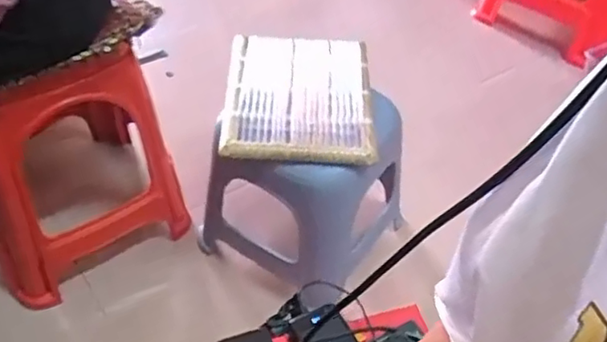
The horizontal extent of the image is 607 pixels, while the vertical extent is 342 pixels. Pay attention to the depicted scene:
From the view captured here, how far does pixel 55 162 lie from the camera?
1246 millimetres

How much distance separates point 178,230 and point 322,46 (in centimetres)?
44.8

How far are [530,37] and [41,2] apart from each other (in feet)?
4.46

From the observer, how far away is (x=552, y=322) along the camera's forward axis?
288mm

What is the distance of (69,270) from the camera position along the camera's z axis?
1.05m

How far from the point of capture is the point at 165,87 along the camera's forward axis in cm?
158.2

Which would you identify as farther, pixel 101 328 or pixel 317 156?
pixel 101 328

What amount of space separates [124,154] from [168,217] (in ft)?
0.98

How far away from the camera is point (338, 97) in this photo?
3.260 ft

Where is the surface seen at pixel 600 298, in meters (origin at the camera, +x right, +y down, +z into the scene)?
(0.119, 0.051, 0.249)

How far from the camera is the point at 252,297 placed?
1174 mm

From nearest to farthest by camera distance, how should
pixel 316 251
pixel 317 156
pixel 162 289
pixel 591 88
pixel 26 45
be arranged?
pixel 591 88, pixel 26 45, pixel 317 156, pixel 316 251, pixel 162 289

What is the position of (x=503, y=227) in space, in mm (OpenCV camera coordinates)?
(95, 27, 294)

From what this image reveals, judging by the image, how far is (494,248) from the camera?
0.978 feet

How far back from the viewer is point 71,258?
40.56 inches

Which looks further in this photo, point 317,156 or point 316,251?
point 316,251

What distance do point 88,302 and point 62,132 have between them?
1.256ft

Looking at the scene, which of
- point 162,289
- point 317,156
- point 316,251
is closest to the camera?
point 317,156

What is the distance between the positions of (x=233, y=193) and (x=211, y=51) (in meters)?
0.64

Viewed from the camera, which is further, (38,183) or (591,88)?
(38,183)

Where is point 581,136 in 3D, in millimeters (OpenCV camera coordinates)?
(119, -15, 264)

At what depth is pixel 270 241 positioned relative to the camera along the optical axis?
1.25m

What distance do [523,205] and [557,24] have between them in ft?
5.11
